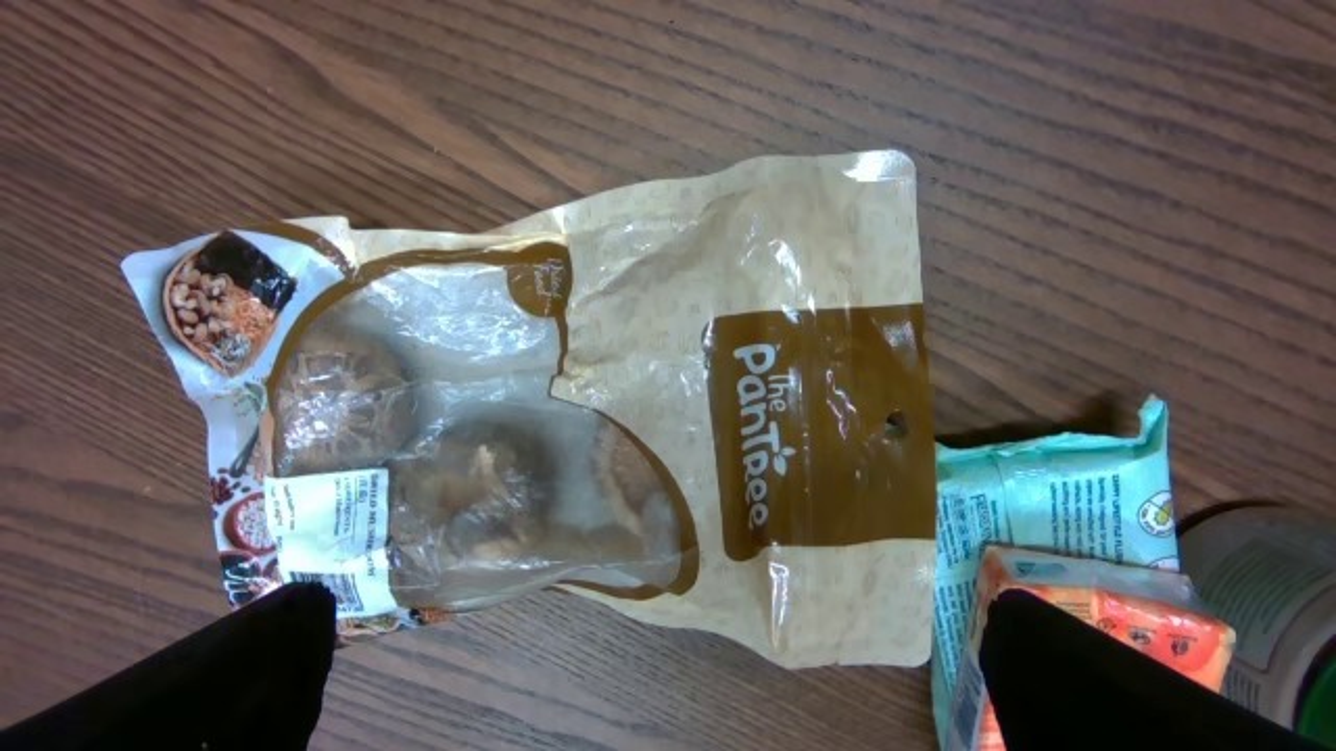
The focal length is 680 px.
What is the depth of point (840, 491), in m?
0.195
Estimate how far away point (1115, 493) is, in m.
0.182
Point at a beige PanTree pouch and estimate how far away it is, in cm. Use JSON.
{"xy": [587, 399], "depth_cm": 19.9}
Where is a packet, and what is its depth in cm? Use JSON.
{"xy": [1065, 493], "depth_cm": 18.5}
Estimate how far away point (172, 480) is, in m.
0.242
